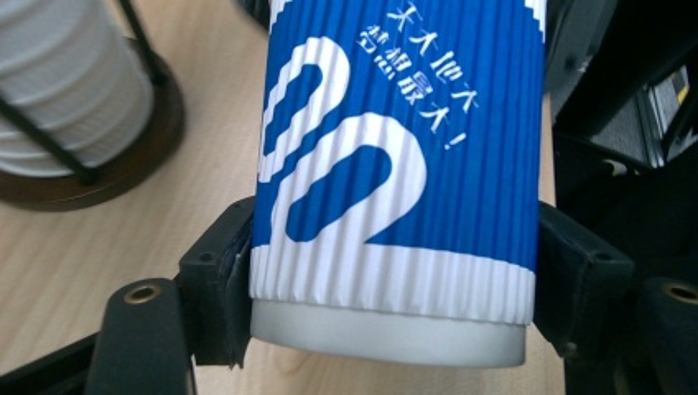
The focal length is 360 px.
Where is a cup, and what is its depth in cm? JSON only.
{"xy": [394, 272], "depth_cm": 5.8}
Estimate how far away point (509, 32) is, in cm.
6.4
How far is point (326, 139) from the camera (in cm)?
6.3
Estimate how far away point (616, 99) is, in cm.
41.7
